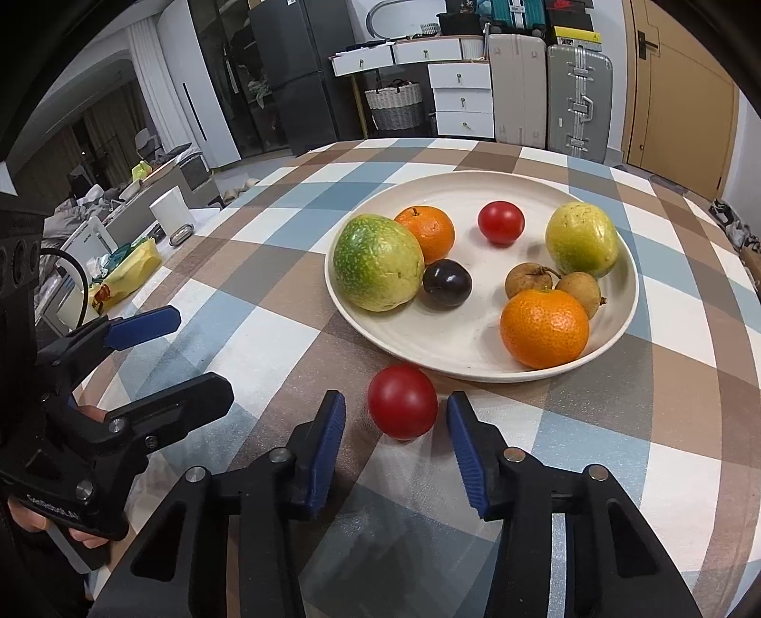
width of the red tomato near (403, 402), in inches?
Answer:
1.1 inches
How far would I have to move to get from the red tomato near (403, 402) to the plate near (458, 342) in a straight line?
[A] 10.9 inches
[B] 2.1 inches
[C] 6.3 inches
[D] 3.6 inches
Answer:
B
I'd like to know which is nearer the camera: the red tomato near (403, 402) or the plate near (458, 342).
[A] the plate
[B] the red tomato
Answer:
B
